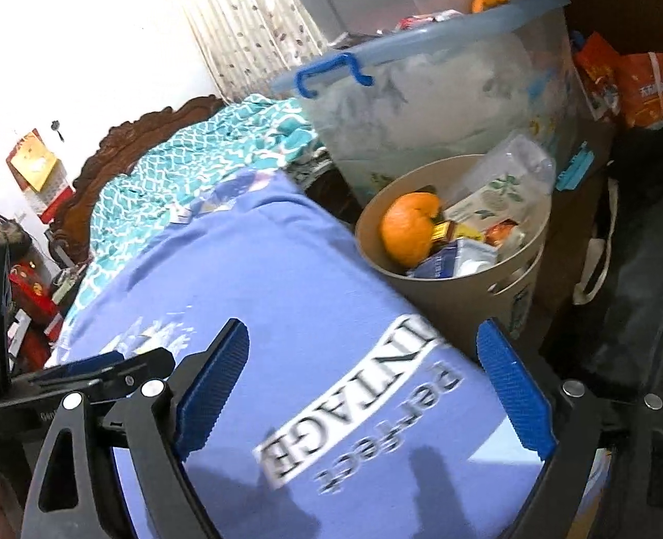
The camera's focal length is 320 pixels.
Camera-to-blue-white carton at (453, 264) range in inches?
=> 11.0
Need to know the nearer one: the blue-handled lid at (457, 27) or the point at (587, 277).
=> blue-handled lid at (457, 27)
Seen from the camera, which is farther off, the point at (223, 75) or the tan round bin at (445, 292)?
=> point at (223, 75)
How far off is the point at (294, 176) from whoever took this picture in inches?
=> 26.2
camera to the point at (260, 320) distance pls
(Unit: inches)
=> 11.6
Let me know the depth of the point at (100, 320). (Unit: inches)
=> 21.4
